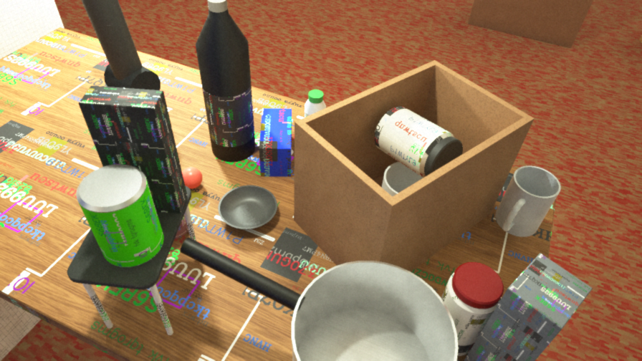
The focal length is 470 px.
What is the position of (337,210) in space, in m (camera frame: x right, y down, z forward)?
(0.024, 0.044, 0.685)

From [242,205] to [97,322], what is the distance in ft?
0.96

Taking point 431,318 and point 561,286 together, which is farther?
point 431,318

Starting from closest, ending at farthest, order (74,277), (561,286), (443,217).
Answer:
1. (561,286)
2. (74,277)
3. (443,217)

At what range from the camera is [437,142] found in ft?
2.30

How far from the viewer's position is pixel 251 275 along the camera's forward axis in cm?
59.7

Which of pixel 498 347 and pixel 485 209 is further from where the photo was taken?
pixel 485 209

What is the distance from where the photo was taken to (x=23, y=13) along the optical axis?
1.17 meters

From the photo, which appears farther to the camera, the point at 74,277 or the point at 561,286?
the point at 74,277

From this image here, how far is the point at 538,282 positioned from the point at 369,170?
403mm

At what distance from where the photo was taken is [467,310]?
1.901ft

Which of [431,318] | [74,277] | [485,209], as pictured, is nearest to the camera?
[74,277]

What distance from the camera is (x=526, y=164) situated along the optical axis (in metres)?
2.23

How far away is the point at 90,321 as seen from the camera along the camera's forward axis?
678mm

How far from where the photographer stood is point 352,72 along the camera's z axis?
272.5 cm

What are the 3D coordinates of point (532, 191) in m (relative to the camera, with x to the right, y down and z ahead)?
(0.379, 0.020, 0.839)

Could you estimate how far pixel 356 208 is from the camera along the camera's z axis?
637 mm

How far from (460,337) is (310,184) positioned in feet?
0.99

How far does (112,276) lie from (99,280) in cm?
1.4

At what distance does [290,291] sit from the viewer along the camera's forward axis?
0.59 m

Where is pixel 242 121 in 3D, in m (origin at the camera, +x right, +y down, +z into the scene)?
(-0.145, -0.109, 0.868)

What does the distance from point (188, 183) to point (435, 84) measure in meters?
0.47

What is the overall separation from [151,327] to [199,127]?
457 millimetres
